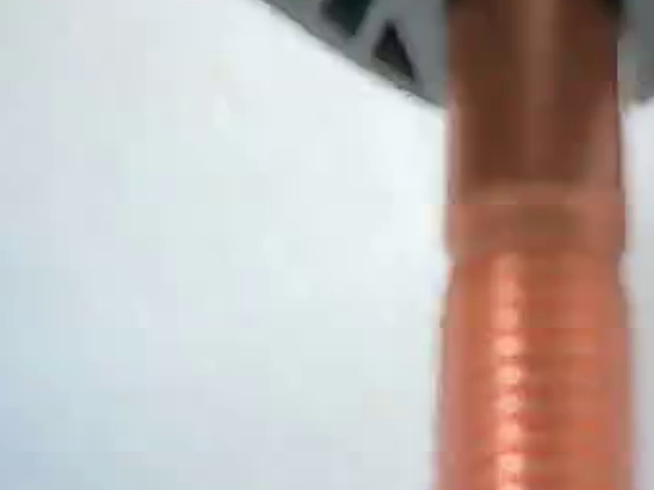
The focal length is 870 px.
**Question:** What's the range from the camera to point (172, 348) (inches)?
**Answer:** 6.0in

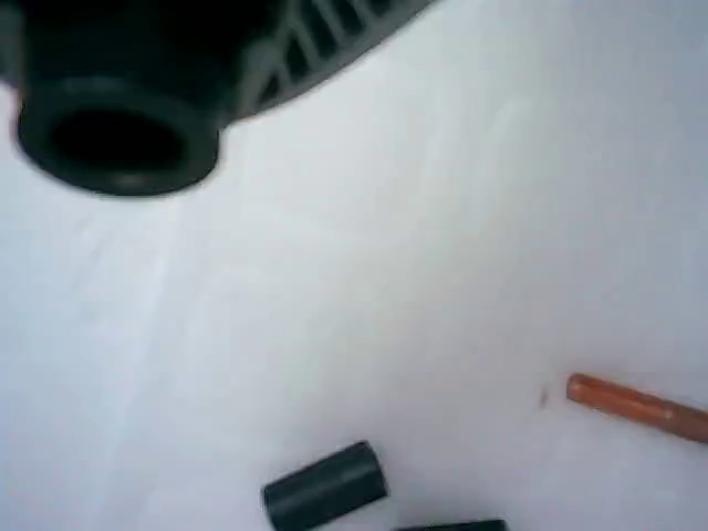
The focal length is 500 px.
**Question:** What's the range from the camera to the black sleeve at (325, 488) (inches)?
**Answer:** 11.1in

